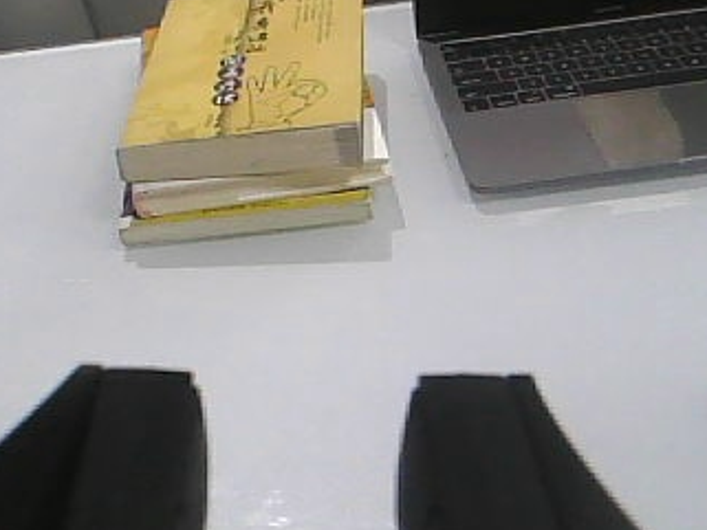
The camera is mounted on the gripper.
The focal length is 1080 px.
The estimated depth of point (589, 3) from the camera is 81.7 centimeters.
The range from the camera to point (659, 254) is 60.6 centimeters.
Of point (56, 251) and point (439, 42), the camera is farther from point (439, 42).
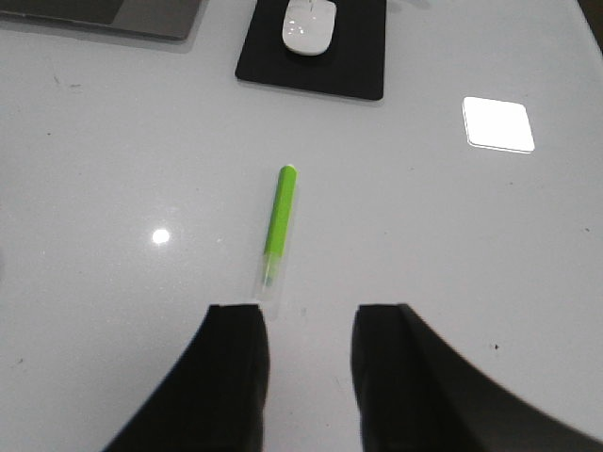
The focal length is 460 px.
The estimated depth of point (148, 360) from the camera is 32.9 centimeters.
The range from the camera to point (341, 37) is 56.1 centimeters.
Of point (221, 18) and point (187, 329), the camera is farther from point (221, 18).
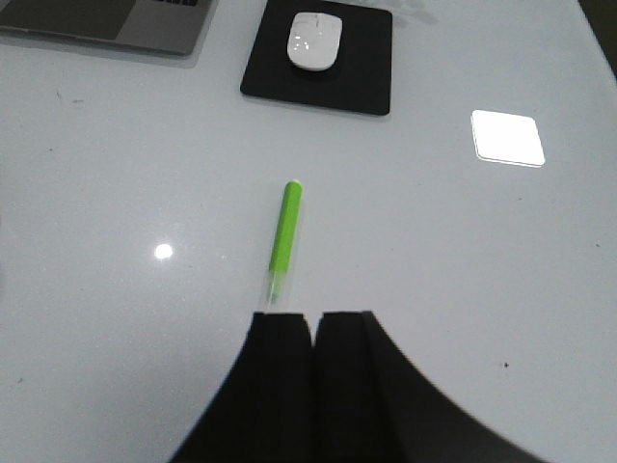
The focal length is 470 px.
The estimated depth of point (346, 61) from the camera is 55.8 centimeters.
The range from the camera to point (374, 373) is 9.0 centimeters.
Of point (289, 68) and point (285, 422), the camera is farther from point (289, 68).
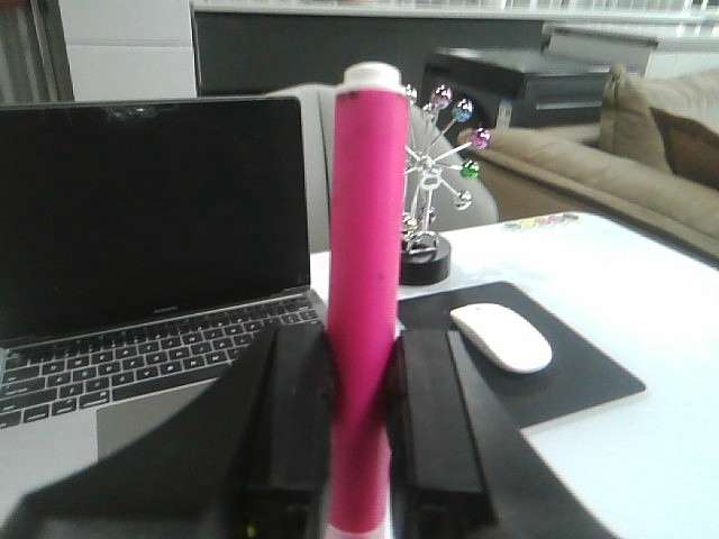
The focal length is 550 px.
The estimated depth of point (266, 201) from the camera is 56.4 centimeters.
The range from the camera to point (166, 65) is 283.1 centimeters.
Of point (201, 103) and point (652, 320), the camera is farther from point (652, 320).
